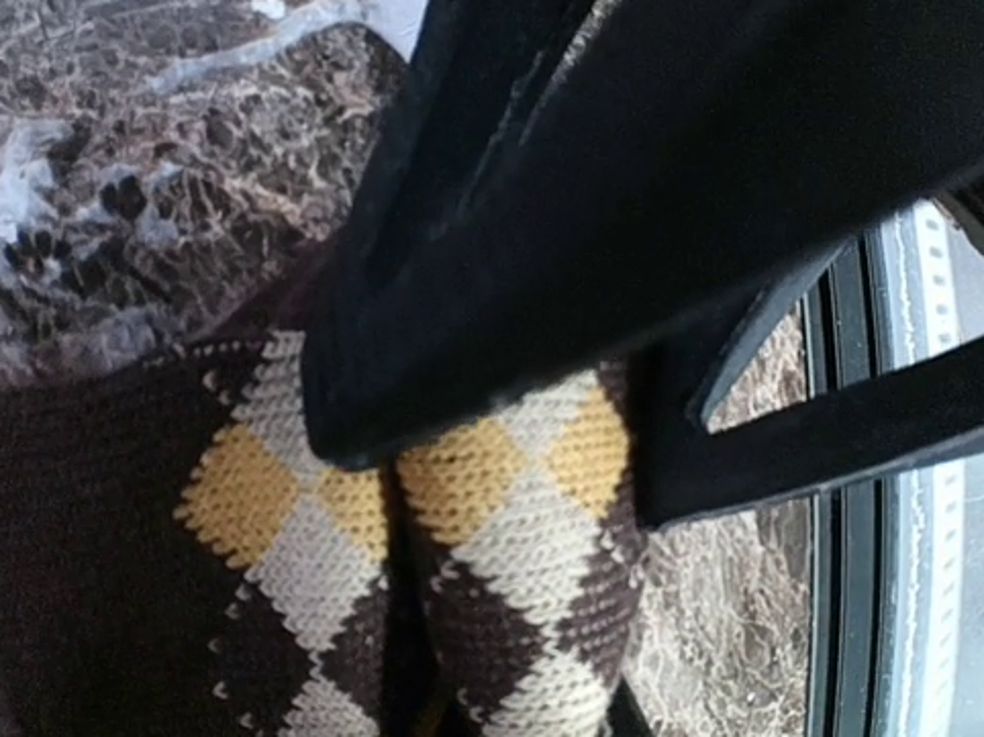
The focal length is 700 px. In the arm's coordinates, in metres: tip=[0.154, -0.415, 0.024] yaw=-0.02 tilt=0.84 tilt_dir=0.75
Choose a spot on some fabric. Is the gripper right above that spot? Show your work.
Fabric: pixel (197, 595)
Going straight down, the gripper lands at: (481, 662)
Offset right in the picture: about -0.046 m
Offset up in the picture: about 0.020 m
Picture right, in the arm's axes = (cos(yaw), sin(yaw)) = (cos(-0.02), sin(-0.02)) = (1.000, -0.020)
Picture up, in the arm's axes = (-sin(yaw), cos(yaw)) = (0.020, 1.000)
Move = offset right * picture right + offset up * picture up = -0.046 * (1.000, -0.020) + 0.020 * (0.020, 1.000) = (-0.046, 0.021) m
New position = tip + move = (0.154, -0.415) + (-0.046, 0.021) = (0.108, -0.394) m
Length of the move = sqrt((-0.046)^2 + 0.021^2) = 0.051 m
Lined up (within 0.02 m)? 0.051 >= 0.02, so no
